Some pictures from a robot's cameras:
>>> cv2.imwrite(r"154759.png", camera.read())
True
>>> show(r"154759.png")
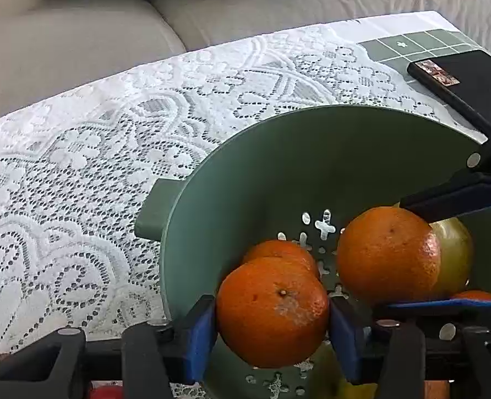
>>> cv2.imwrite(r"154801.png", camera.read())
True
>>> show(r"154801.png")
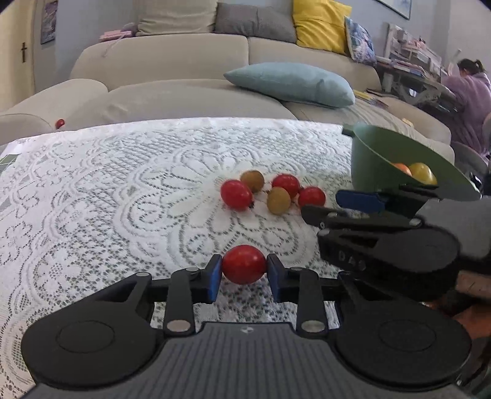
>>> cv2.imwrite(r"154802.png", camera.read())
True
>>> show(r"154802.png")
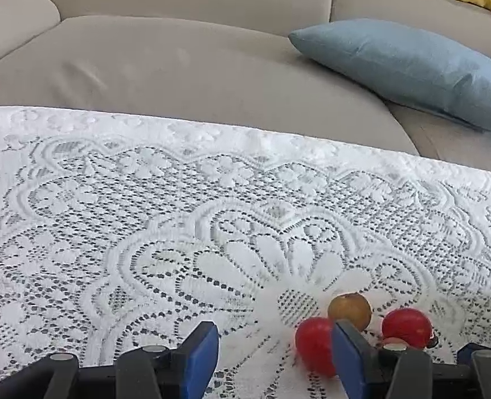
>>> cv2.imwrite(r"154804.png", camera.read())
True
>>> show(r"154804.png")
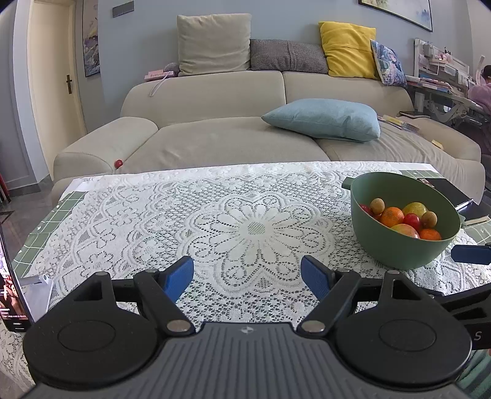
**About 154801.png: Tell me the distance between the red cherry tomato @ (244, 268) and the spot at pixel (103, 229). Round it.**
I get 6 in.

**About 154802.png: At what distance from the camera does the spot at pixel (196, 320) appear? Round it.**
About 10 in from the camera.

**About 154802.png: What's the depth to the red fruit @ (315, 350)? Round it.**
I'd estimate 8 in.

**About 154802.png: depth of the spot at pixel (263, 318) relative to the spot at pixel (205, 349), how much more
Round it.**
About 5 in further away.

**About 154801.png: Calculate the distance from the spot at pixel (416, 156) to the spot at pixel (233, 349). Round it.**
They're about 15 in apart.

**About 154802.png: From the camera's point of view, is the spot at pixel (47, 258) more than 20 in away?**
No.

